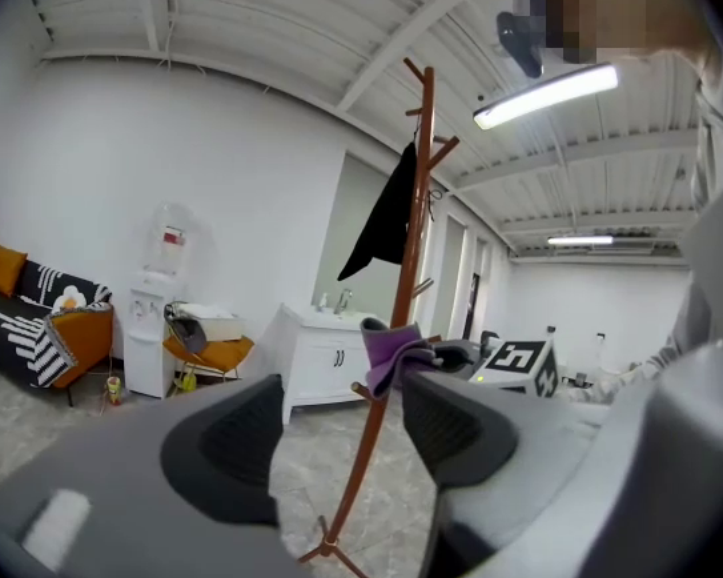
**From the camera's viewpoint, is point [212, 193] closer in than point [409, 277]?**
nope

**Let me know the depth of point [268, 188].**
The estimated depth of point [268, 188] from the camera is 1.427 m.

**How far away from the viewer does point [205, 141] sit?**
The camera is separated from point [205, 141] by 1.086 m.

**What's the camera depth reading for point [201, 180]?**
The depth of point [201, 180] is 1.133 m.

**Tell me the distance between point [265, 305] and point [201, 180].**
The segment joining point [265, 305] and point [201, 180] has a length of 1.125 m.

